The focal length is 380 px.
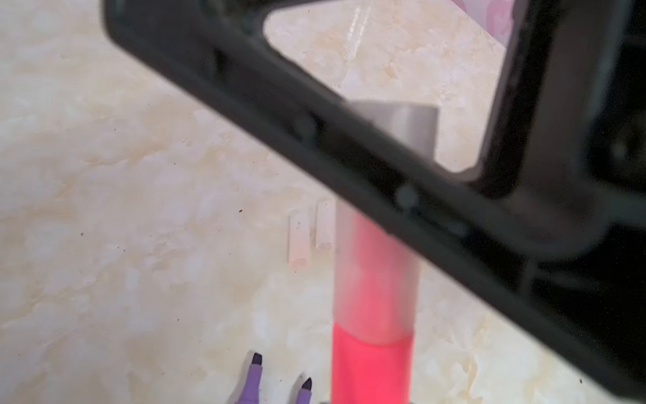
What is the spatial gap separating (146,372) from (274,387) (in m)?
0.072

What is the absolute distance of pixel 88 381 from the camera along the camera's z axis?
0.215 metres

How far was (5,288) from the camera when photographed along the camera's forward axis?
0.232 metres

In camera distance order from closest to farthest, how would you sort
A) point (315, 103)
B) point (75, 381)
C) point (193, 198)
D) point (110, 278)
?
point (315, 103)
point (75, 381)
point (110, 278)
point (193, 198)

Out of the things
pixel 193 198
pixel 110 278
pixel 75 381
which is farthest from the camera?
pixel 193 198

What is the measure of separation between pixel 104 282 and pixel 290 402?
132 millimetres

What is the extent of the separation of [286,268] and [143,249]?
0.093 metres

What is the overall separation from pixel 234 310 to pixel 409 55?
14.38 inches

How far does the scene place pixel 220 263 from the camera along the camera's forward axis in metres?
0.268

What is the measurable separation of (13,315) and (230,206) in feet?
0.435

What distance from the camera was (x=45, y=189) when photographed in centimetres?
26.9

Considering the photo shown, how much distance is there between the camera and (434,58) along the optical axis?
487mm

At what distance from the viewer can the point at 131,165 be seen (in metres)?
0.294

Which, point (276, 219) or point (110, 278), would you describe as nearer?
point (110, 278)

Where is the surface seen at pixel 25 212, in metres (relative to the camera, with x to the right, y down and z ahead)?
(-0.184, 0.006, 0.258)

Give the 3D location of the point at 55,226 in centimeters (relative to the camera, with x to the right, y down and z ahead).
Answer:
(-16.6, 1.5, 25.8)

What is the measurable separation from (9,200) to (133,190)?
6.7cm

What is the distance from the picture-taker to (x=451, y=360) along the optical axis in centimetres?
26.5

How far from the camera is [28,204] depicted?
0.262 m

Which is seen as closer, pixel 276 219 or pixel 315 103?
pixel 315 103

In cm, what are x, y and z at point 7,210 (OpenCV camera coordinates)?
(-19.3, 0.5, 25.7)

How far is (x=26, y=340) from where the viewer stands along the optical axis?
0.220 meters

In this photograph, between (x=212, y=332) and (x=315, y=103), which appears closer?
(x=315, y=103)
